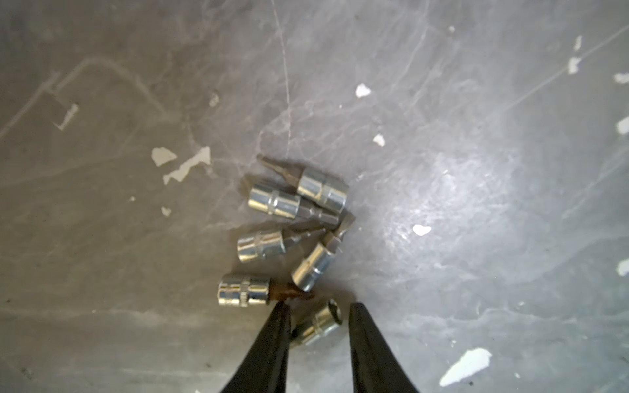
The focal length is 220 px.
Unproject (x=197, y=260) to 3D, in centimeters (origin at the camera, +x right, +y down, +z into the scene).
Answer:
(-5.2, 2.9, 9.6)

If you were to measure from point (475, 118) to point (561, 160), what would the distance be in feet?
0.120

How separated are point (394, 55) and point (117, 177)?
118 mm

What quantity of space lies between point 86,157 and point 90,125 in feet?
0.040

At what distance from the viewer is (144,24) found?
0.079 meters

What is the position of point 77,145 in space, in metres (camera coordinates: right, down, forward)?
(-0.096, -0.017, 0.088)

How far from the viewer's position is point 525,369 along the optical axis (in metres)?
0.101

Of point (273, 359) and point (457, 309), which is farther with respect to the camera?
point (457, 309)

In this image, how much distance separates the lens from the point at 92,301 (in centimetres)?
10.3

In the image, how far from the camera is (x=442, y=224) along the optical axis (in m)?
0.089

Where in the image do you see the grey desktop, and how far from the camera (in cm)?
[476, 170], 8.4 cm

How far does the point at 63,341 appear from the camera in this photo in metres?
0.108

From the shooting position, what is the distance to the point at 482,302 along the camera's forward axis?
95mm

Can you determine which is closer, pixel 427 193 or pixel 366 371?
pixel 366 371

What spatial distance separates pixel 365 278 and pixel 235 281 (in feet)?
0.182

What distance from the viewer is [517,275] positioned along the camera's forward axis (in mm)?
92

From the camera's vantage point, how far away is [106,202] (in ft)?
0.304

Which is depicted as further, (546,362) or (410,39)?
(546,362)
